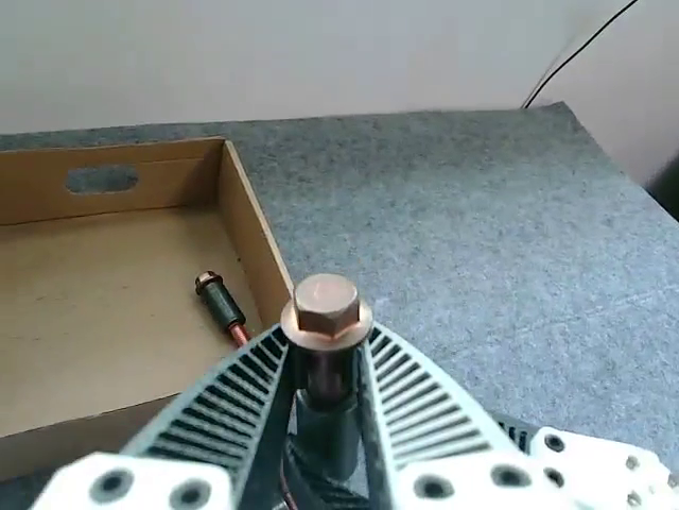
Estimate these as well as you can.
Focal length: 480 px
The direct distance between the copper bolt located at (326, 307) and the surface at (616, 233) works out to 20.7 in.
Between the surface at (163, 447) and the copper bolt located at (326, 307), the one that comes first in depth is the surface at (163, 447).
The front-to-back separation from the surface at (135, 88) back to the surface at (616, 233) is 4.8 in.
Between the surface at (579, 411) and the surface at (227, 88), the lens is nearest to the surface at (579, 411).
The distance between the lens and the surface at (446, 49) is 20.4 in.
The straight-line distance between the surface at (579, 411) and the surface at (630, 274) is 7.7 in.
